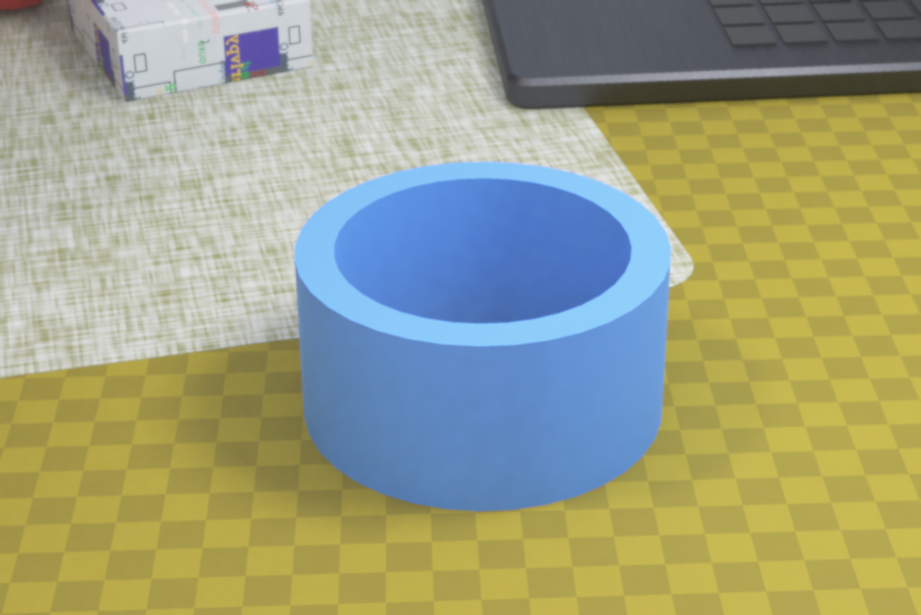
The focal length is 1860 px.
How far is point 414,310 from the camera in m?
0.522

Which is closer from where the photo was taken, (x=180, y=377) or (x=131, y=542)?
(x=131, y=542)

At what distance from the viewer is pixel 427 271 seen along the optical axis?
0.518 metres

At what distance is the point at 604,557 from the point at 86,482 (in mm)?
133

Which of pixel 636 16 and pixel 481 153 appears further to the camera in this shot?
pixel 636 16

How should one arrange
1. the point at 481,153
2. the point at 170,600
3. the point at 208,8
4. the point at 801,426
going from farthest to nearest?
the point at 208,8, the point at 481,153, the point at 801,426, the point at 170,600

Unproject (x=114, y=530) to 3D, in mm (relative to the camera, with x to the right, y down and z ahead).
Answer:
(-84, 54, 453)

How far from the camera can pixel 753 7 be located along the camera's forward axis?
703mm

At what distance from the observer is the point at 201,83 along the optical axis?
673mm

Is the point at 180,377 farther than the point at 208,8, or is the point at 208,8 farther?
the point at 208,8

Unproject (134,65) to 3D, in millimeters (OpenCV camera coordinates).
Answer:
(-116, -86, 659)

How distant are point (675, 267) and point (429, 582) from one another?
0.164m

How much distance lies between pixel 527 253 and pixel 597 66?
16.3 centimetres

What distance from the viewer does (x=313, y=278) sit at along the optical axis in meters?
0.461

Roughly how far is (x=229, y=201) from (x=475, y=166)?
0.384 feet

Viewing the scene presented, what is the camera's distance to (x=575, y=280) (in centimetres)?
51.1

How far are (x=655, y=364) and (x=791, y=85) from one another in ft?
0.729

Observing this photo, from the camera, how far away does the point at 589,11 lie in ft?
2.310

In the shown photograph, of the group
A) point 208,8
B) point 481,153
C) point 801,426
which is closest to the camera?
point 801,426

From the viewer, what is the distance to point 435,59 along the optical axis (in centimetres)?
69.6

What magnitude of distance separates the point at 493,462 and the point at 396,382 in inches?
1.23

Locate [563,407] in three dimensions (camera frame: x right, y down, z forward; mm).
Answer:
(25, 24, 447)

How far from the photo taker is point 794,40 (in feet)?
2.217
